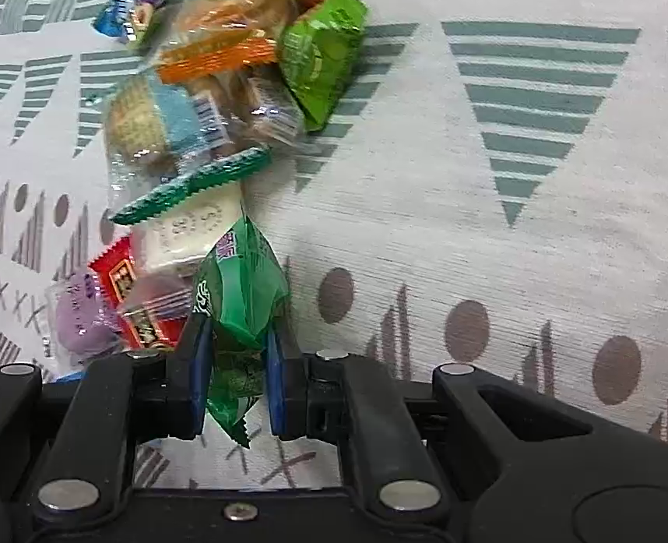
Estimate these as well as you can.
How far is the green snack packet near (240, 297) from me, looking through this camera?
The green snack packet near (240, 297) sits about 13 centimetres away.
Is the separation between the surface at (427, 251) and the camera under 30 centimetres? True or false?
True
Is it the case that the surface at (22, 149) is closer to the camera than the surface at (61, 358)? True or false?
False
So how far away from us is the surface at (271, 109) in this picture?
Close to 20 centimetres.
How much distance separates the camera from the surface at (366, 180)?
Somewhere near 20 centimetres.
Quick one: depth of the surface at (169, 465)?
It's roughly 21 centimetres from the lens.
